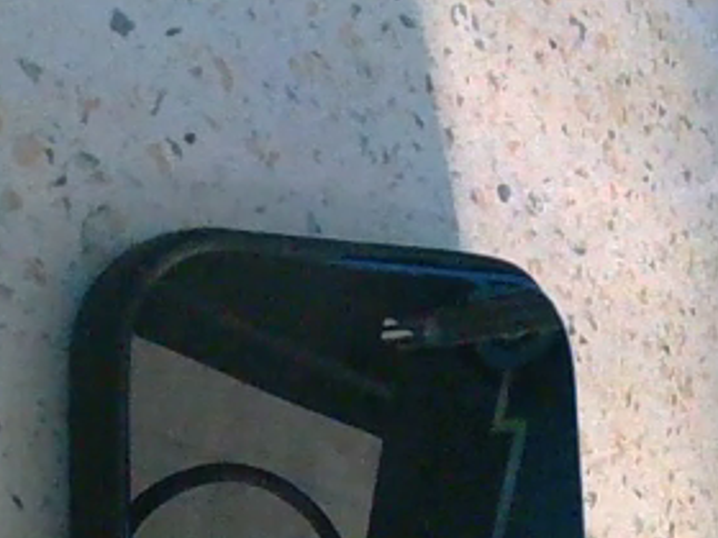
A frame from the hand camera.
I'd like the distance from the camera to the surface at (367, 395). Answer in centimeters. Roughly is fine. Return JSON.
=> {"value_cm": 12}
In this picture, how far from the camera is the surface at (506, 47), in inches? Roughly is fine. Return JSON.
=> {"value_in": 7}
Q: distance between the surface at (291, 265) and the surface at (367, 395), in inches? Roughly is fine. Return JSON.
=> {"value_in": 1}
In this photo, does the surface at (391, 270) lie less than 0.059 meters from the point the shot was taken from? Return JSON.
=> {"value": false}
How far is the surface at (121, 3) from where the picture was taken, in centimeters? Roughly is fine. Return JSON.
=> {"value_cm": 11}
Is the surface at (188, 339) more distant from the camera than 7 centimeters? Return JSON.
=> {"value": true}
